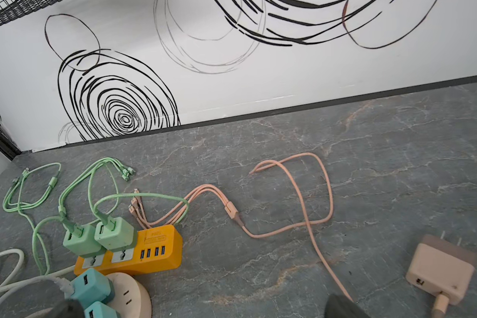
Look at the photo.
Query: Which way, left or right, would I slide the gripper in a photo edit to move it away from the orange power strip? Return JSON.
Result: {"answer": "right"}
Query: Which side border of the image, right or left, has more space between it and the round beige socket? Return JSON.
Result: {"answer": "right"}
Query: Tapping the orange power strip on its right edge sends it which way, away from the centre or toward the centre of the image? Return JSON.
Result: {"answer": "away from the centre"}
